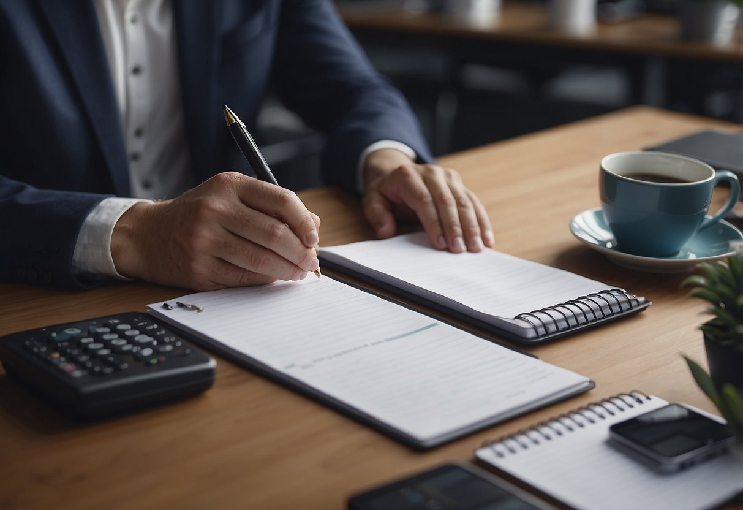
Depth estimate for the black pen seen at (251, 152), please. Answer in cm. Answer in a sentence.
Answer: The black pen seen at (251, 152) lies at roughly 82.9 centimeters from the camera.
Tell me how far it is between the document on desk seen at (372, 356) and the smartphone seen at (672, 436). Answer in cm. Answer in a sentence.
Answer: Between the document on desk seen at (372, 356) and the smartphone seen at (672, 436), the distance is 17.1 centimeters.
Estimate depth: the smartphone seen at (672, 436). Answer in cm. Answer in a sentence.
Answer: The range from the camera to the smartphone seen at (672, 436) is 61.1 centimeters.
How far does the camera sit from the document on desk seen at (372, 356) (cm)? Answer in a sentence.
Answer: The distance between the lens and the document on desk seen at (372, 356) is 69.2 centimeters.
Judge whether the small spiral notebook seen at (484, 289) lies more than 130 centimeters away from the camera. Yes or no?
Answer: No
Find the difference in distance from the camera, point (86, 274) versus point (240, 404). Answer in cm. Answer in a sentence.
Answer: The camera's distance to point (86, 274) is greater than its distance to point (240, 404) by 15.0 centimeters.
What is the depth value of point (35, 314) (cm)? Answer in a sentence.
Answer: Along the camera's viewing axis, point (35, 314) is 76.6 centimeters out.
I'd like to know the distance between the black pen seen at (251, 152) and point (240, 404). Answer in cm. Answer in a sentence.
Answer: The estimated distance from point (240, 404) to the black pen seen at (251, 152) is 22.6 centimeters.
